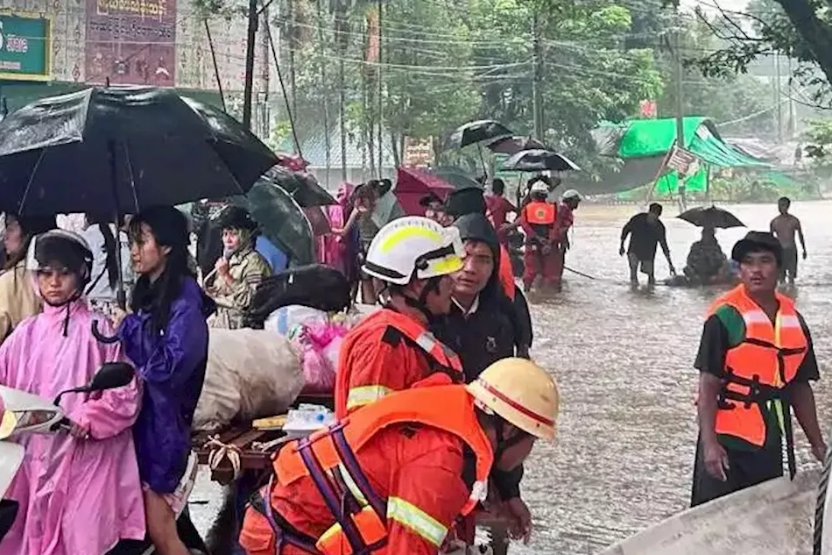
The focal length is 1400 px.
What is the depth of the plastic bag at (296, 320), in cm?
718.6
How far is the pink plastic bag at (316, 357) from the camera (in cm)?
687.5
